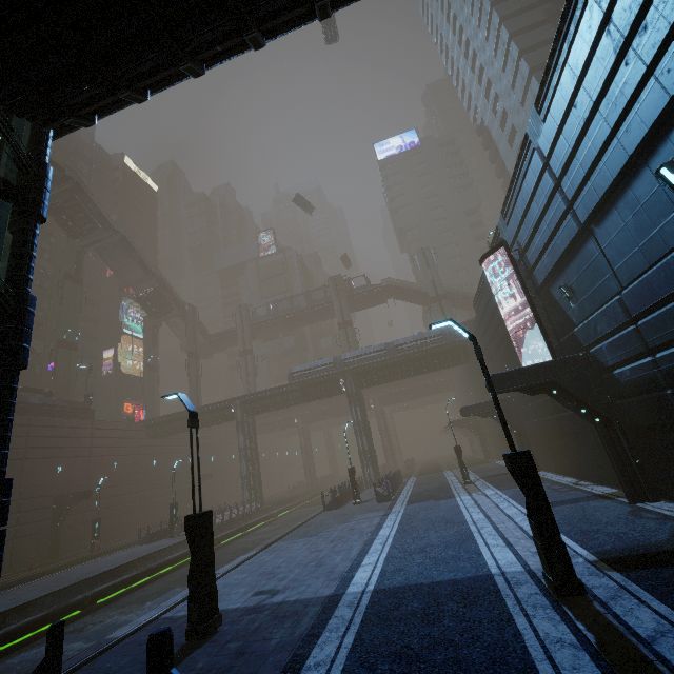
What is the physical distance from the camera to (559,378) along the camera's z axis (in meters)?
12.0

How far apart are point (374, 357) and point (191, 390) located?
91.0ft

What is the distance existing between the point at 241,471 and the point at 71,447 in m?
16.4

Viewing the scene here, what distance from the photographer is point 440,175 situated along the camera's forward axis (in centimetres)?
7075

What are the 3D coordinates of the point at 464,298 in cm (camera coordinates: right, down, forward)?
(1874, -563, 4934)

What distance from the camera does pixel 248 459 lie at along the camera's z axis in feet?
123

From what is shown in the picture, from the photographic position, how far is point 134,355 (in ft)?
185

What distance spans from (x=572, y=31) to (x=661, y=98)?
422 cm

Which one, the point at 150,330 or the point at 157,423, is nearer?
the point at 157,423

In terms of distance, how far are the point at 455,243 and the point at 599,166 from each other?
60.8 metres

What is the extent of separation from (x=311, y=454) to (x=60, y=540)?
115 ft

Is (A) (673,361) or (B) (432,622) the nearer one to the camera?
(B) (432,622)

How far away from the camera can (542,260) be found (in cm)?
1362

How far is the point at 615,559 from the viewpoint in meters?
7.11

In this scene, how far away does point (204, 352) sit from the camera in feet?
202

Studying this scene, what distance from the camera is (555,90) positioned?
1064 cm

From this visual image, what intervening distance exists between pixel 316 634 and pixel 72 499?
33211 millimetres

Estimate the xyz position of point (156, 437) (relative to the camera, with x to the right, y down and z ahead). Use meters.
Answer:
(-22.59, 12.58, 42.16)

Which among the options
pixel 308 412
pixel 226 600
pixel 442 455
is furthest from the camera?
pixel 442 455

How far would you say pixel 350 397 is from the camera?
36594 mm

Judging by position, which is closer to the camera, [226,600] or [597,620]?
[597,620]

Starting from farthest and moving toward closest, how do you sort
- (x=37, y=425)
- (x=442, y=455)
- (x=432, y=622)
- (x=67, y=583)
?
(x=442, y=455), (x=37, y=425), (x=67, y=583), (x=432, y=622)

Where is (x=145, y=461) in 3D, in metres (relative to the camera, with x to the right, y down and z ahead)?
(-23.11, 15.09, 40.75)
